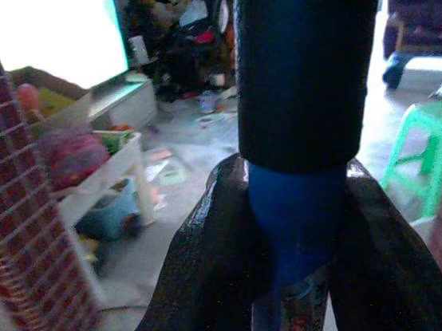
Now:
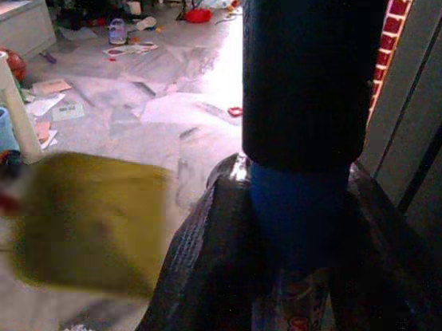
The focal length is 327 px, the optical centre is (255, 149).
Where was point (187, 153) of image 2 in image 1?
hidden
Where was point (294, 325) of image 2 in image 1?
on the gripper
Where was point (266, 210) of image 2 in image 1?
on the gripper
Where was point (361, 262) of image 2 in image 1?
on the gripper
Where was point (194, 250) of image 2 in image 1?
on the gripper
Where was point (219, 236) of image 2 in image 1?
on the gripper
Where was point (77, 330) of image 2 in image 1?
out of view
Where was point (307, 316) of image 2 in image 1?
on the gripper
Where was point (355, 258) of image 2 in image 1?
on the gripper
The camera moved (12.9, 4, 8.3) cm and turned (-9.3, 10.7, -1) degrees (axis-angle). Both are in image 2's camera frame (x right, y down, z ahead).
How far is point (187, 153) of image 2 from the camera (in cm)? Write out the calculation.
In image 1: hidden, so can't triangulate
Depth ≈ 138.5 cm
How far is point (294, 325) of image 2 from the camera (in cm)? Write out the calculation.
In image 1: it moves with the camera, so can't triangulate
Depth ≈ 8.3 cm
